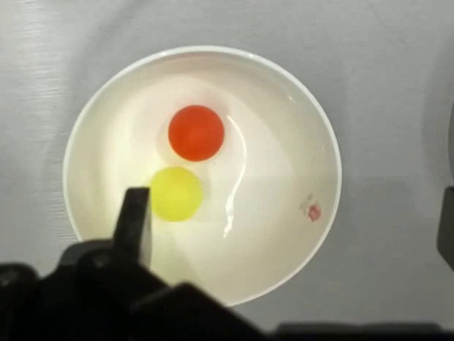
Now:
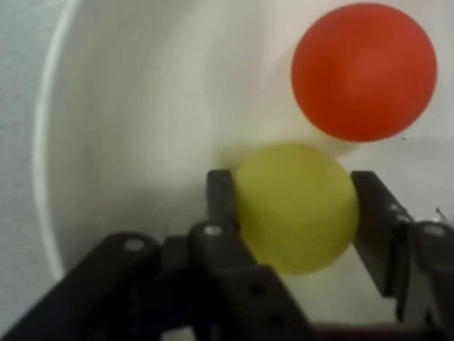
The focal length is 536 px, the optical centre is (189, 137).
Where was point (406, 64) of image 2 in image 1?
[212, 132]
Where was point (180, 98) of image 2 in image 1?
[120, 130]
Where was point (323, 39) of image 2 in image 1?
[183, 117]
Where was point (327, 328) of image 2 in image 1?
on the gripper
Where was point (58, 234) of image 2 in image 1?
[71, 180]
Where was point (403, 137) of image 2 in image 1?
[217, 160]
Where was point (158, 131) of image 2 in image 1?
[109, 143]
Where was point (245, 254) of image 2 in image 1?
on the gripper
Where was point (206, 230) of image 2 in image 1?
on the gripper
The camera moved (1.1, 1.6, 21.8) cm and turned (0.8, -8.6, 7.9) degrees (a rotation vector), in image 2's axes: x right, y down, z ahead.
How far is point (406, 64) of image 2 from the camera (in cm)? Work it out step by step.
Same point in image 1: (212, 132)
Lens distortion: small
With the camera's turn undone = (212, 132) rotated by (-0.8, 8.6, -7.9) degrees = (293, 131)
Disparity in x = 293 − 406 = -113 px
Pixels from centre = 293 − 189 = 104 px
Depth = (focal length × move right − pixels from centre × move ahead) / disparity = (536 × 1.1 − 104 × 21.8) / (-113) = (589.6 − 2267.2) / (-113) = -1677.6 / (-113) = 14.8 cm
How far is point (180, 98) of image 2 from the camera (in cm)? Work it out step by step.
Same point in image 1: (120, 130)
Lens distortion: small
With the camera's turn undone = (120, 130) rotated by (-0.8, 8.6, -7.9) degrees = (201, 141)
Disparity in y = 141 − 98 = 43 px
Pixels from centre = 141 − 137 = 4 px
Depth = (focal length × move down − pixels from centre × move ahead) / disparity = (536 × 1.6 − 4 × 21.8) / 43 = (857.6 − 87.2) / 43 = 770.4 / 43 = 17.9 cm
